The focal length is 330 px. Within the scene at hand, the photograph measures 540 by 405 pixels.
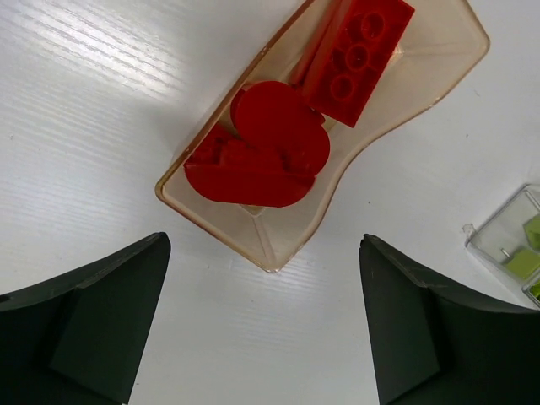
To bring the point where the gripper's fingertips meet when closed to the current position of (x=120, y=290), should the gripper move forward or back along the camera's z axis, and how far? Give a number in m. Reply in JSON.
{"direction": "back", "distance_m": 0.044}

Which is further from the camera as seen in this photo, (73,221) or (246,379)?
(246,379)

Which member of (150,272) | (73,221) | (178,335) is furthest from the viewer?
(178,335)

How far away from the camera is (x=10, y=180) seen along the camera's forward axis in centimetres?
19.9

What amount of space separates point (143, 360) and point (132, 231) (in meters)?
0.119

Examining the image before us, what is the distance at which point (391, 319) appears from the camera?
0.102 m

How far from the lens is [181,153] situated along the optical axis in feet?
0.695

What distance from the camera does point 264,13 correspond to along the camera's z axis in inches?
7.51

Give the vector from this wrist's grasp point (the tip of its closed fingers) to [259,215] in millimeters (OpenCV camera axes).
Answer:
(-1, -9, 89)

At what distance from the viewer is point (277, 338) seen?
0.290 meters

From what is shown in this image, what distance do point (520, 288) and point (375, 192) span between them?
20.7 centimetres

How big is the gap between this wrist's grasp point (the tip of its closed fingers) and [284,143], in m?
0.062

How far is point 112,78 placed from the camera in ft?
0.618

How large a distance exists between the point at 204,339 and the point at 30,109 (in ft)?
0.674

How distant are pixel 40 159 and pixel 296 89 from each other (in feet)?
0.519

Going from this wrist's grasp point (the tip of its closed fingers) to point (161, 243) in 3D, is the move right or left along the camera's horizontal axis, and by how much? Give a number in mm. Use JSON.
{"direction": "left", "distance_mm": 41}

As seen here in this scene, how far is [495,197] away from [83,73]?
12.47 inches

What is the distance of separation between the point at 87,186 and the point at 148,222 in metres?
0.044

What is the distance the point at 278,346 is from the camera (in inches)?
11.59

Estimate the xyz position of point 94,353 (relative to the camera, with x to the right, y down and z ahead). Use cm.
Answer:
(-4.9, 4.2, 9.2)

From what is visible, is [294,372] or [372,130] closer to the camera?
[372,130]

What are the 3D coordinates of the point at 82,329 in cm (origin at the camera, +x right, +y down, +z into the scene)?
(-4.9, 3.2, 8.6)

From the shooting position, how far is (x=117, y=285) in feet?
0.341

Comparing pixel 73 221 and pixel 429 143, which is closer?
pixel 73 221

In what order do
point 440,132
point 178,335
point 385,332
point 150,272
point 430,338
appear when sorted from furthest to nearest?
point 178,335 → point 440,132 → point 150,272 → point 385,332 → point 430,338

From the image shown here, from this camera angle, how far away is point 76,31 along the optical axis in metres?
0.177

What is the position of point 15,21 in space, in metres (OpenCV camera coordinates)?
(-0.132, -0.095, 0.170)
